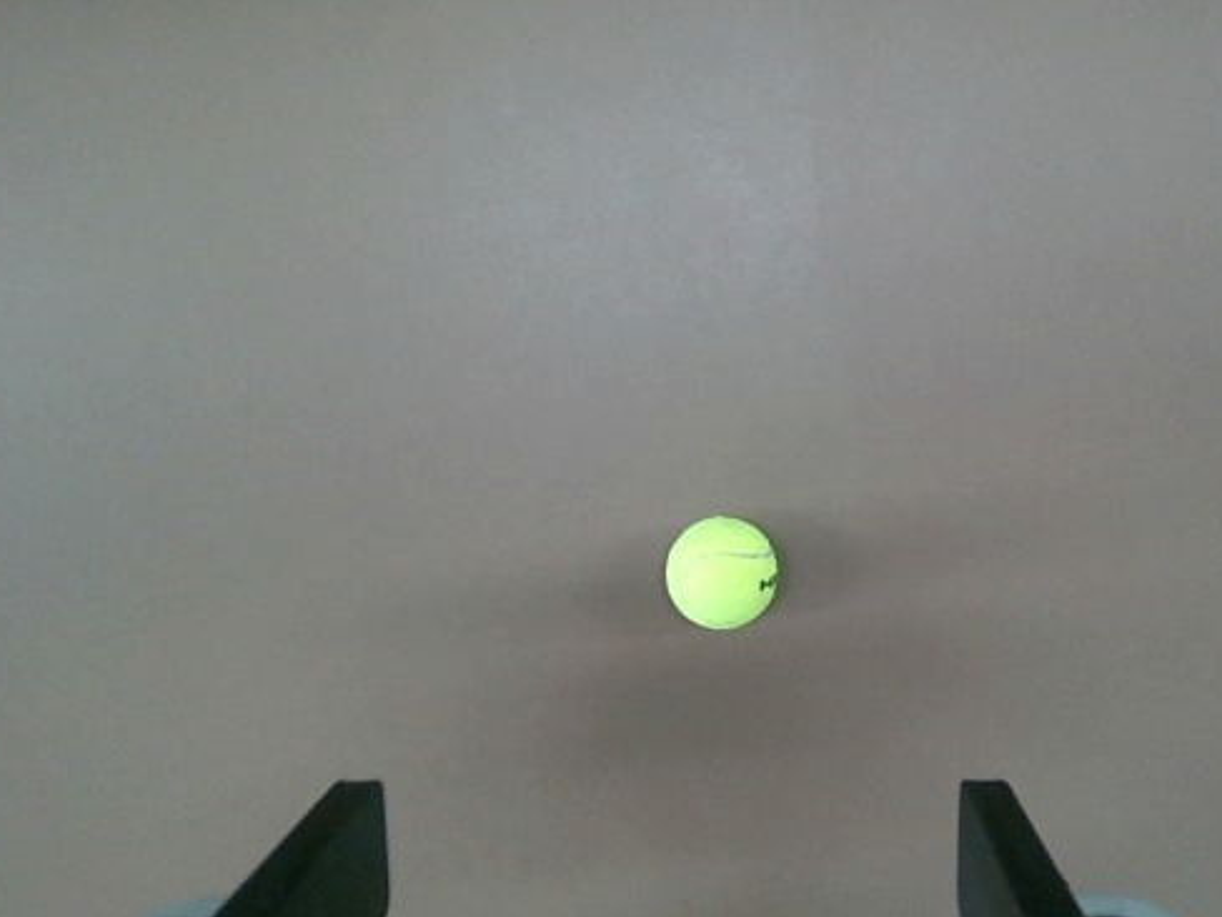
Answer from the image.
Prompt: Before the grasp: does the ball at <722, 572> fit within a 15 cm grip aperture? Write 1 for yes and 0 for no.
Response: 1

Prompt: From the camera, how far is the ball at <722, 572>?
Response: Roughly 553 mm.

